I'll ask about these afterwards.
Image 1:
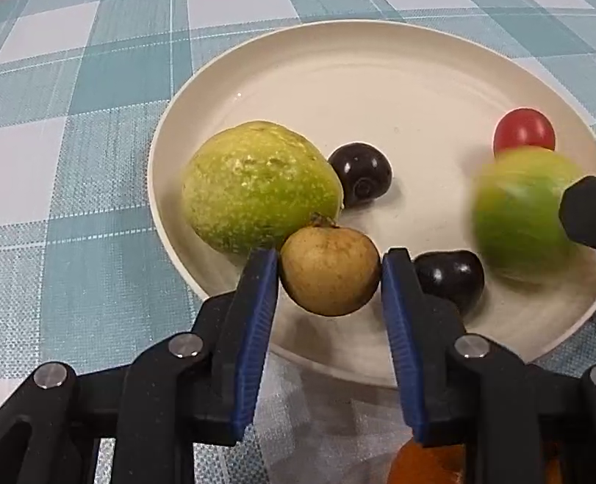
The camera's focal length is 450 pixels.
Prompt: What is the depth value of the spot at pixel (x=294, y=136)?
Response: 14.2 cm

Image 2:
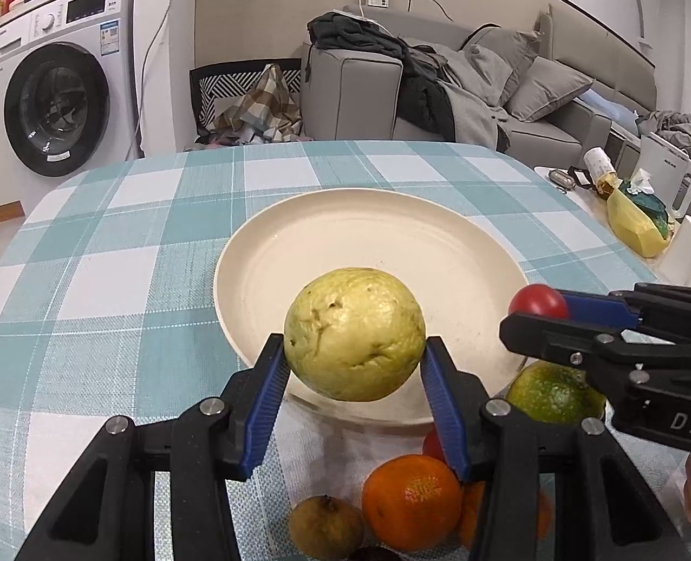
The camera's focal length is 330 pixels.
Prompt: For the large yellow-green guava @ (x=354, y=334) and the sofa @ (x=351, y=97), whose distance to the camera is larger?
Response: the sofa

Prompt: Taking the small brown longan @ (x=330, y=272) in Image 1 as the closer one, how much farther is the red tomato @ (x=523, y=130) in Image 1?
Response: 5.4 cm

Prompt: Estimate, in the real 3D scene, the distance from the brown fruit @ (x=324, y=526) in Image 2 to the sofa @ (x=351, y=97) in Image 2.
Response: 94.2 cm

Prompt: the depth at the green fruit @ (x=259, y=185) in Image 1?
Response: 13.1 cm

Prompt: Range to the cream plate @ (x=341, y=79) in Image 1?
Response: 22.6 cm

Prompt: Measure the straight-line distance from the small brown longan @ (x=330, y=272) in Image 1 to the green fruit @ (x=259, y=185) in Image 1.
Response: 3.4 cm

